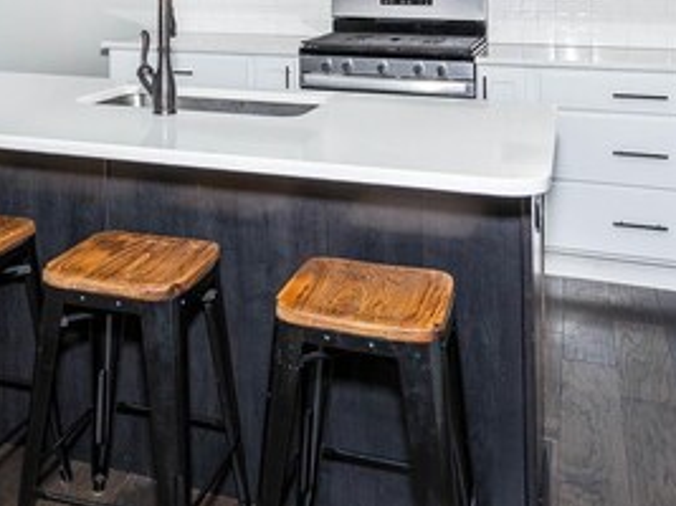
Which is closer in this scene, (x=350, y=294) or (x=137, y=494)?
(x=350, y=294)

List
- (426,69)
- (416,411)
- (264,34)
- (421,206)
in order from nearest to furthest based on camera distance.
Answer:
1. (416,411)
2. (421,206)
3. (426,69)
4. (264,34)

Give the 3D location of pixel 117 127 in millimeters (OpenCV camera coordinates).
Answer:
(-503, -284, 2190)

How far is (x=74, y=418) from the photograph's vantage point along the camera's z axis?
98.7 inches

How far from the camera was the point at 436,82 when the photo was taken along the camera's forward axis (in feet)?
13.3

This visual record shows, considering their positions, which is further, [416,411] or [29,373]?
[29,373]

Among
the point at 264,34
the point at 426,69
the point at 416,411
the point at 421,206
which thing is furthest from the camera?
the point at 264,34

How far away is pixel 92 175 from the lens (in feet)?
7.72

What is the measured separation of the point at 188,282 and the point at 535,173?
0.67m

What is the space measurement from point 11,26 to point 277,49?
1936mm

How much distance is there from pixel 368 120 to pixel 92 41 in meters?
3.28

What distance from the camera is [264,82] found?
14.3 feet

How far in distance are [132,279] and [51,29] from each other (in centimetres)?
386

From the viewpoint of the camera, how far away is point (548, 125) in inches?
93.1

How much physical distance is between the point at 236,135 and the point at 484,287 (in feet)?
2.01

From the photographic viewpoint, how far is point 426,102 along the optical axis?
2730mm

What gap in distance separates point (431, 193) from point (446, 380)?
0.40 meters

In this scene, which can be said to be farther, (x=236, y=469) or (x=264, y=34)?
(x=264, y=34)

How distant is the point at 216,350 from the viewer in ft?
6.79

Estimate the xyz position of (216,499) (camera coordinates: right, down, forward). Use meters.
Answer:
(-0.30, 0.58, 2.43)

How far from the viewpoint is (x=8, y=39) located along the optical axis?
5.38 m

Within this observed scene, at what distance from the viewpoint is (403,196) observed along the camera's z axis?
2148 millimetres

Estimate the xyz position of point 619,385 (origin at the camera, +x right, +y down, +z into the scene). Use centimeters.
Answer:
(83, 39, 321)
